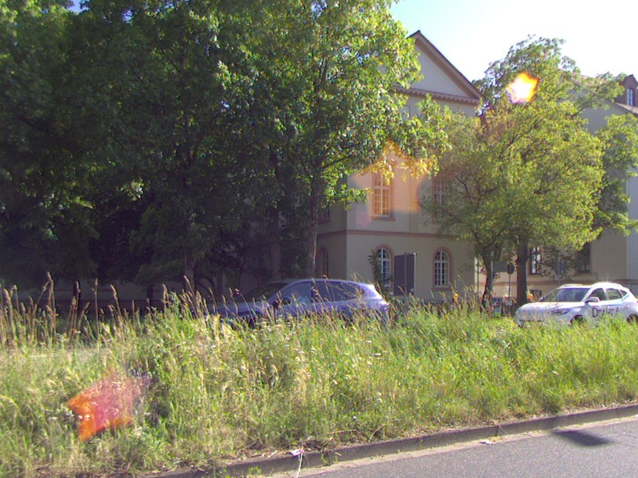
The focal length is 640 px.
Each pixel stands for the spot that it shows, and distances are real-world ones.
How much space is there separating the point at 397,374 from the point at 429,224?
31.5m

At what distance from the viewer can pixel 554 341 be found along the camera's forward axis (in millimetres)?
8796

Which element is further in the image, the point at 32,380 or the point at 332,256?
the point at 332,256

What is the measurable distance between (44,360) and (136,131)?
14884 mm

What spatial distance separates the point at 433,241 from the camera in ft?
123

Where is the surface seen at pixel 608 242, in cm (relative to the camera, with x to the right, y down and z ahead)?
(2086, 32, 4733)

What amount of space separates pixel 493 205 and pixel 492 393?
83.3ft

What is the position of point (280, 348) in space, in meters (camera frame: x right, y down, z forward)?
(-0.41, 1.11, 6.60)

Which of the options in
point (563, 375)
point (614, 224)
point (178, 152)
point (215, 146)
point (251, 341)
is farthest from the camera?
point (614, 224)

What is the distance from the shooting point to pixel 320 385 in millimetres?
5970

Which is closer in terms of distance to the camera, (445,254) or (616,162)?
(445,254)

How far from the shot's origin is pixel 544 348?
330 inches

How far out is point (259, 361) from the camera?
6426mm

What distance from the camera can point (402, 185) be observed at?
1445 inches

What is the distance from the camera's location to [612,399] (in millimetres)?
7628

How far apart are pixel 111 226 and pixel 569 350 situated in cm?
3540

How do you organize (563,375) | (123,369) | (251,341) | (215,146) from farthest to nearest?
(215,146)
(563,375)
(251,341)
(123,369)

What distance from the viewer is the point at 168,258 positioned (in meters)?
31.7

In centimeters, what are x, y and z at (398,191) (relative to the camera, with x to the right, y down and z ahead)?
(443, -258, 3653)

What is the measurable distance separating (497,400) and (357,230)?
93.7 ft

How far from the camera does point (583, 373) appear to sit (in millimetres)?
7974

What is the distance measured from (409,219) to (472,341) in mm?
28554

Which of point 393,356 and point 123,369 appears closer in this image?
point 123,369
